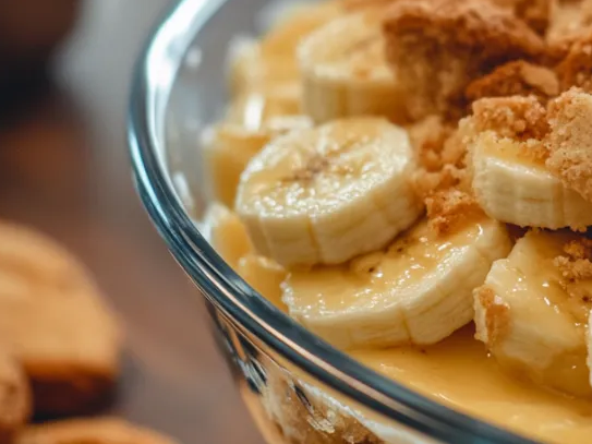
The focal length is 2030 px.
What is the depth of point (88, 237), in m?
0.346
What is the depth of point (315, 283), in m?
0.252
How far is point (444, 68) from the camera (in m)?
0.263
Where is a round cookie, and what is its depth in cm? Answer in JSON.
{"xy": [8, 299], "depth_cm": 31.2}
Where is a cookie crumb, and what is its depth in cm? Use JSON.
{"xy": [449, 47], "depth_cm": 26.1}
